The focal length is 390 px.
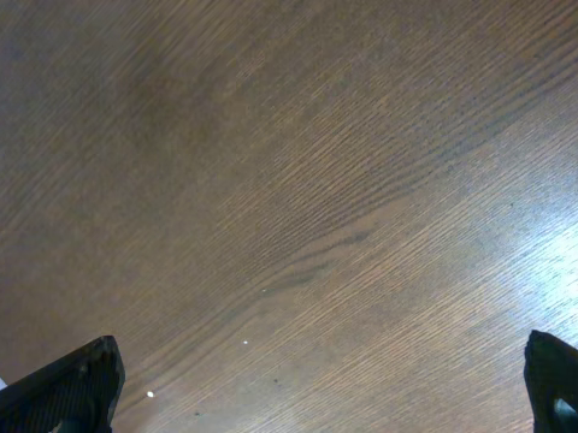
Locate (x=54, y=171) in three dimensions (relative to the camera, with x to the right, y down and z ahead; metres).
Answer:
(-0.177, -0.034, 0.305)

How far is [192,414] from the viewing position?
1.070 feet

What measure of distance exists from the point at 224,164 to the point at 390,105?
0.120 m

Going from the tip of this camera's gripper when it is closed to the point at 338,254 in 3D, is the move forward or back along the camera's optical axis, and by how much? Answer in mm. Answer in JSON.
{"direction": "forward", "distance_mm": 181}

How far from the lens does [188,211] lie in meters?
0.291

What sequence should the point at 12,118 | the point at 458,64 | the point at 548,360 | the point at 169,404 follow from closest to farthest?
the point at 548,360 → the point at 458,64 → the point at 12,118 → the point at 169,404

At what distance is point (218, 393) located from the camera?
0.317 metres

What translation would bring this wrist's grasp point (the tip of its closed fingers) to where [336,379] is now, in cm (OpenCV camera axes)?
(3.2, 9.0, 20.1)

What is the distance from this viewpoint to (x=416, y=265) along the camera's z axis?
267mm

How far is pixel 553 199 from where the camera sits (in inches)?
9.53

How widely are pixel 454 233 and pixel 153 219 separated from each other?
217mm

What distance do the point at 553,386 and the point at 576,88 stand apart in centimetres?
22.6

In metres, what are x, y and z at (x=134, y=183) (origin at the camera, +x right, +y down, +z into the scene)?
(-0.114, -0.025, 0.294)

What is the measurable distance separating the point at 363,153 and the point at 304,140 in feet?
0.134

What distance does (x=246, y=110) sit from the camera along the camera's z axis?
268 mm

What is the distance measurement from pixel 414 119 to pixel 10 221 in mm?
319

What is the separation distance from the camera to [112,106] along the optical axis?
285 millimetres

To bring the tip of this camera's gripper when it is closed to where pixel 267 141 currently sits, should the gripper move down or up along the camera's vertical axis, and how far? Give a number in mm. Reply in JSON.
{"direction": "up", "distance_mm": 86}

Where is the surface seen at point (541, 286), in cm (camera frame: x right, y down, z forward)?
(17.1, 4.8, 25.4)

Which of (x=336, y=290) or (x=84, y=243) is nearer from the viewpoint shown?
(x=336, y=290)

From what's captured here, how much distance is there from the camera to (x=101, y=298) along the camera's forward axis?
32.0 centimetres

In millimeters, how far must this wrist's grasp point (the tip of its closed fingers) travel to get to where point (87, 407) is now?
47

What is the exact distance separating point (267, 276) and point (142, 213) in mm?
105

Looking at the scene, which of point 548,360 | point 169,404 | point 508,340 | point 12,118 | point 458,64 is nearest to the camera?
point 548,360

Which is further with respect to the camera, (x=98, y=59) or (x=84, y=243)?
(x=84, y=243)

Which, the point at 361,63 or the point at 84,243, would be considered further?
the point at 84,243

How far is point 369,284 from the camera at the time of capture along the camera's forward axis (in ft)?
0.906
